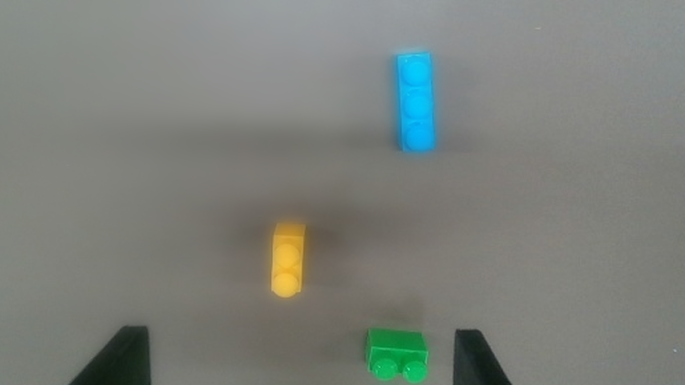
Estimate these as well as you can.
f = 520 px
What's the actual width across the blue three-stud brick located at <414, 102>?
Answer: 36 millimeters
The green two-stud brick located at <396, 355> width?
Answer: 67 millimeters
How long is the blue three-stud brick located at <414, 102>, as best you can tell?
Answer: 94 millimeters
